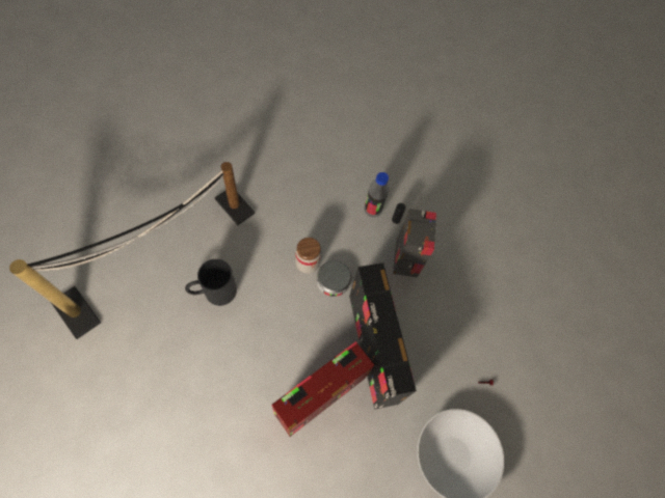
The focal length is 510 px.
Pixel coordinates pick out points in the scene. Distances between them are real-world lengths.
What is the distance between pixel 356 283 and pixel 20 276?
2.179 feet

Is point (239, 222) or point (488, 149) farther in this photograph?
point (488, 149)

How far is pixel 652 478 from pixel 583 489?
0.539 feet

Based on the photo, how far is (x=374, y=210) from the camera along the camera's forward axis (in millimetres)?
1336

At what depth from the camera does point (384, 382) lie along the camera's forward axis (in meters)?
1.006

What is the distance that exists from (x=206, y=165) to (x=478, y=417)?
937 millimetres

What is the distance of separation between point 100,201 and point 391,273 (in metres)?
0.777

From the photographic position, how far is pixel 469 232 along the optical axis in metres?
1.374

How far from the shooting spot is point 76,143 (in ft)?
4.606

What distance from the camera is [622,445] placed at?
1172mm

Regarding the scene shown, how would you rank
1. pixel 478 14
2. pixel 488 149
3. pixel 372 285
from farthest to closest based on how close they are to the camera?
pixel 478 14 > pixel 488 149 > pixel 372 285

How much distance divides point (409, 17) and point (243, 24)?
54.5cm

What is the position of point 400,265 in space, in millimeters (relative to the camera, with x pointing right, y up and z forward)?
(166, -39, 1252)

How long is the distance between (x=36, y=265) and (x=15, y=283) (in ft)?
1.064

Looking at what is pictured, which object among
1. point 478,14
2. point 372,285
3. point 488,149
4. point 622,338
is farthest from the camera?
point 478,14

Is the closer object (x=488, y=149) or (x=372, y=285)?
(x=372, y=285)

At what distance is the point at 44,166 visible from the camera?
4.486 feet

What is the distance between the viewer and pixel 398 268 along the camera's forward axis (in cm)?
127.0

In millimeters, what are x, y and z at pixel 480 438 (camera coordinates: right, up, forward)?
(327, -419, 1134)

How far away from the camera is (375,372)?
1086 millimetres

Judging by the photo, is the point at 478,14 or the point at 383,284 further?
the point at 478,14

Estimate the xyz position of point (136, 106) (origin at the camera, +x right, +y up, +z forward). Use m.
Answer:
(-0.561, 0.409, 1.470)

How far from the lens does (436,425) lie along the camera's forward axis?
1137 millimetres
